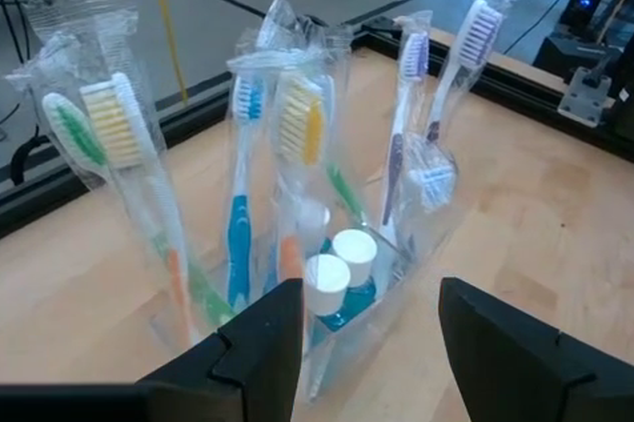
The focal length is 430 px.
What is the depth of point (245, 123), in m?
0.19
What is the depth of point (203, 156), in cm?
39.0
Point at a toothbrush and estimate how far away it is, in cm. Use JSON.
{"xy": [248, 99], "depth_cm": 19.1}
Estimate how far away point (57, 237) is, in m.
0.30
